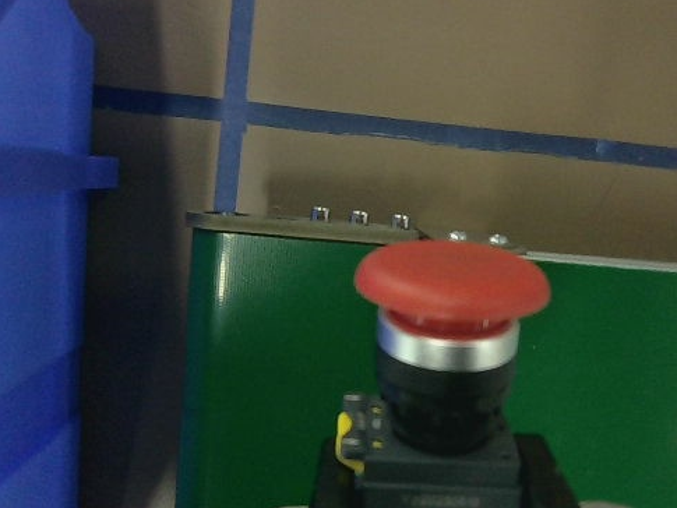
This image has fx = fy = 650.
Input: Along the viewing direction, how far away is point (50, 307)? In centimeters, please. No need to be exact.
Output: 26 centimeters.
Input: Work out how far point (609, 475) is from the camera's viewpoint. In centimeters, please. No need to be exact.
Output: 23 centimeters.
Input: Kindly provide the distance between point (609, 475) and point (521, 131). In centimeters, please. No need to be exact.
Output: 15 centimeters.
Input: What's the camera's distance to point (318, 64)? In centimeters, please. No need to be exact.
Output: 28 centimeters.
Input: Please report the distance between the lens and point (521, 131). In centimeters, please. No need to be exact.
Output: 29 centimeters.
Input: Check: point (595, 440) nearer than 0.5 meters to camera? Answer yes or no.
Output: Yes.
